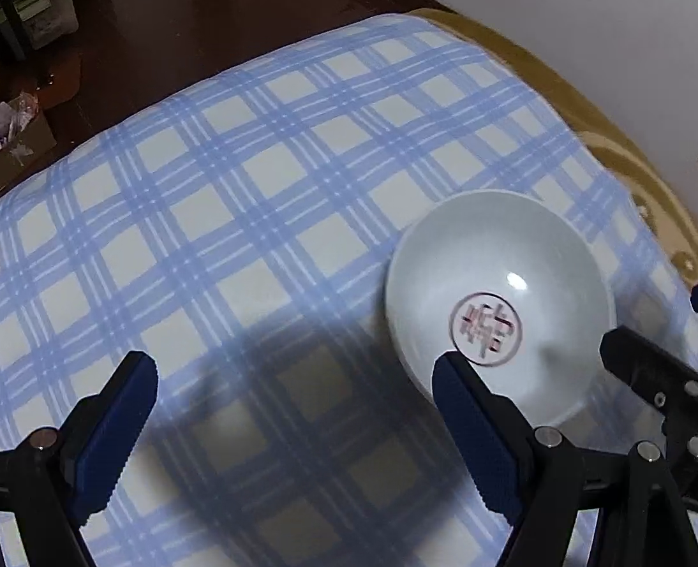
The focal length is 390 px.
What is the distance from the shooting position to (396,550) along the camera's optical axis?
157mm

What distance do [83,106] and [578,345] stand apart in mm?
1117

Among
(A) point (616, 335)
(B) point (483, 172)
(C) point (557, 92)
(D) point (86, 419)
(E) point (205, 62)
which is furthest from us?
(E) point (205, 62)

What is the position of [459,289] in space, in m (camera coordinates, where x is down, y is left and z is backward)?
(0.004, -0.061, -0.212)

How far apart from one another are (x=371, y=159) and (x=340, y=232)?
0.055 meters

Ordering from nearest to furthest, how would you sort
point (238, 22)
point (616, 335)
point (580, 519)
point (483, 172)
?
1. point (616, 335)
2. point (580, 519)
3. point (483, 172)
4. point (238, 22)

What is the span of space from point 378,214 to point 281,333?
87 mm

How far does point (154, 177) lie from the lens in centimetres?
21.3

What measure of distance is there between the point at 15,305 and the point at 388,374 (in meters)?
0.223

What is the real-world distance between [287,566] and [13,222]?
264 mm

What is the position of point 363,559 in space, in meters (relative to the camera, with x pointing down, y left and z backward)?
(0.131, -0.012, -0.154)

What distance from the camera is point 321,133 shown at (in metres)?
0.238

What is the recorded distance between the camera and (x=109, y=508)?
14.8cm

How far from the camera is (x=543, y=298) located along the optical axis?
0.652 ft

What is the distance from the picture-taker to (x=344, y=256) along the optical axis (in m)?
0.212

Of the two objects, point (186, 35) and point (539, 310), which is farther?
point (186, 35)

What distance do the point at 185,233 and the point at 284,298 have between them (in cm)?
6.7

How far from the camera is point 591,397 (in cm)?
19.9

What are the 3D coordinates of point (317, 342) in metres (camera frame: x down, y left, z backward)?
(0.029, 0.015, -0.196)

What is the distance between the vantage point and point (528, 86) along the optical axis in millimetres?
297

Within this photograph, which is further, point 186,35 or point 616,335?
point 186,35

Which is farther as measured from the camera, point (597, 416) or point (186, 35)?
point (186, 35)

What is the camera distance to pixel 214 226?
0.208 meters
